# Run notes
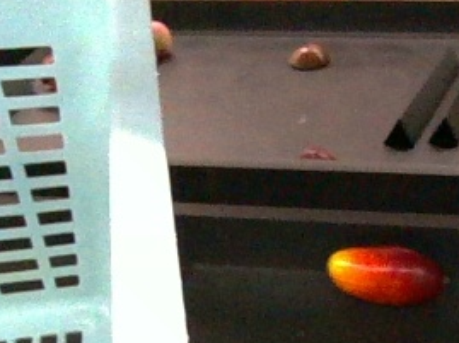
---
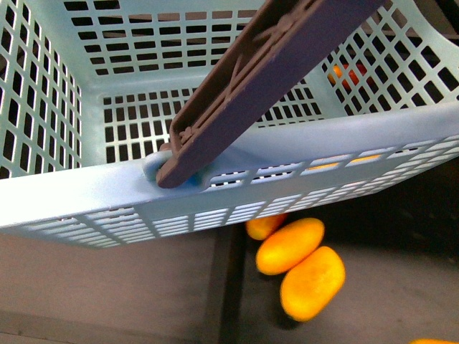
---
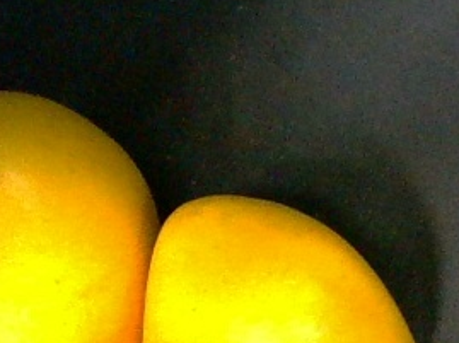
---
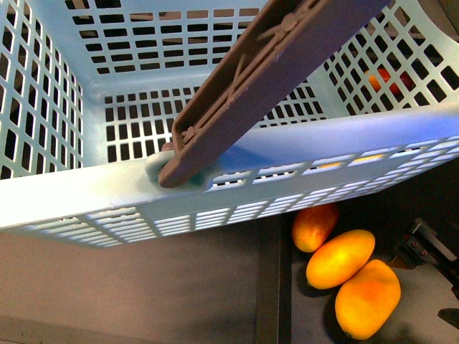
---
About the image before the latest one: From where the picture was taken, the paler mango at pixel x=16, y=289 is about thirteen centimetres away.
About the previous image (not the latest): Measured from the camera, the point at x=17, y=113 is fourteen centimetres away.
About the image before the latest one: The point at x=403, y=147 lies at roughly fourteen centimetres from the camera.
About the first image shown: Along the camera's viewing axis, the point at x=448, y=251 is seventy-two centimetres out.
